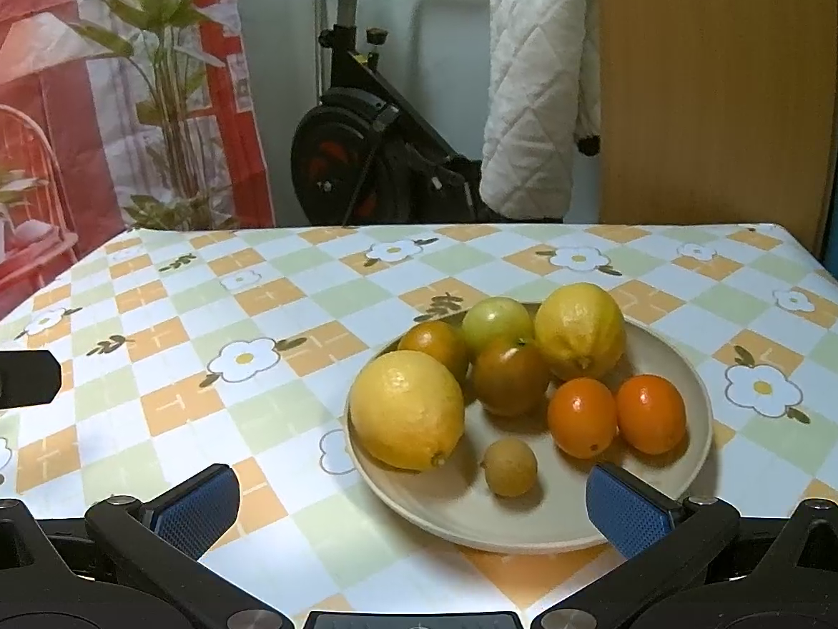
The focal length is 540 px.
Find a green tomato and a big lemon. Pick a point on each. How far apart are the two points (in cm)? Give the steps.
Green tomato: at (499, 317), depth ~ 31.5 cm
Big lemon: at (407, 404), depth ~ 25.0 cm
Offset across the image ~ 6.9 cm
Depth offset = 31.5 - 25.0 = 6.5 cm
Total distance = sqrt(offset across the image**2 + depth offset**2) = sqrt(6.9**2 + 6.5**2) = 9.5 cm
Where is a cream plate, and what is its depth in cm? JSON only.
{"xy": [451, 501], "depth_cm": 25.2}
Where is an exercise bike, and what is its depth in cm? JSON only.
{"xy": [367, 159], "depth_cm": 130.5}
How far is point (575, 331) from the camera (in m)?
0.283
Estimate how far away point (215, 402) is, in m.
0.346
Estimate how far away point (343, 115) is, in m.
1.308
